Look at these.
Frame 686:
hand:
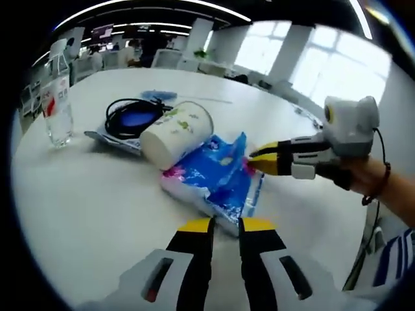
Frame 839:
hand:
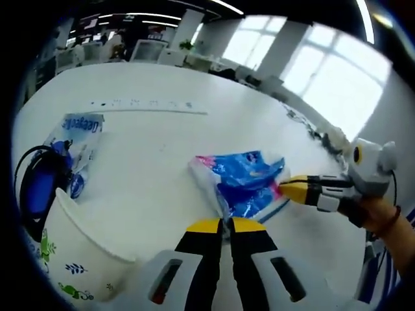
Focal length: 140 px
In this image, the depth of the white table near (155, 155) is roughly 16.0 centimeters.
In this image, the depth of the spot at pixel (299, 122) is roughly 80.6 centimeters.
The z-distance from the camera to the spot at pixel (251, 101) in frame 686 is 57.0 centimeters.
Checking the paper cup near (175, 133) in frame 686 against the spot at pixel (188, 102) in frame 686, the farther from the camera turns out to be the spot at pixel (188, 102) in frame 686.
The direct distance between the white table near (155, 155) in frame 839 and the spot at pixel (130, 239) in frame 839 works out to 10.6 centimeters.
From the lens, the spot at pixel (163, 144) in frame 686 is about 13.1 centimeters away.
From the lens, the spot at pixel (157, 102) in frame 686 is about 22.9 centimeters away.
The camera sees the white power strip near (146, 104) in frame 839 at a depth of 23.1 centimeters.
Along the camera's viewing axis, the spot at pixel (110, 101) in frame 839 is 19.6 centimeters out.
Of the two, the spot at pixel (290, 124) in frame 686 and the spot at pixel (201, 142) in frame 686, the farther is the spot at pixel (290, 124) in frame 686.
